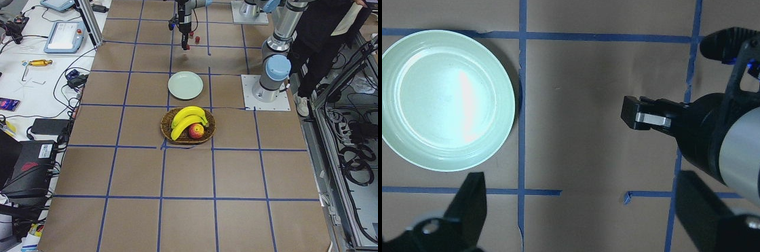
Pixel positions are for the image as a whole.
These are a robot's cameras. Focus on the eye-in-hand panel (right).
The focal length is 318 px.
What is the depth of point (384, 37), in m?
0.429
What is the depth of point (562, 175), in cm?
48.2
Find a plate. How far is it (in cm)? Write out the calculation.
Position in the image: (409, 98)
Opposite edges: (442, 30), (442, 171)
Apparent span = 171 - 30 = 141 px
True span ≈ 19.3 cm
Depth = focal length · true span / apparent span = 318 · 19.3 / 141 = 43.5 cm
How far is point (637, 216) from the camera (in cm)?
50.1
